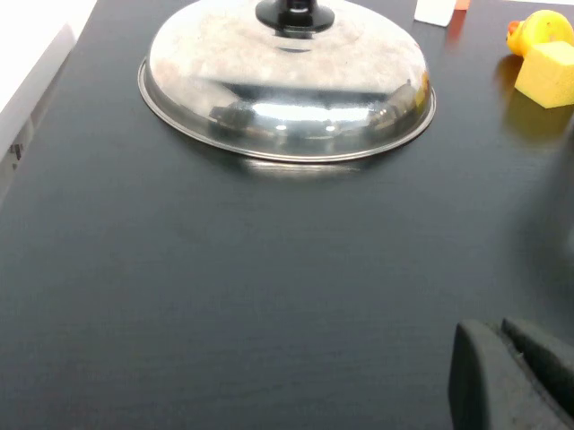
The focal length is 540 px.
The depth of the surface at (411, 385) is 0.208 meters.
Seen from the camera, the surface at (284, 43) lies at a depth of 0.364 meters.
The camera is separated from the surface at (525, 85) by 0.418 meters.
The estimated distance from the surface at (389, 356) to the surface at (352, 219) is 0.087 meters.
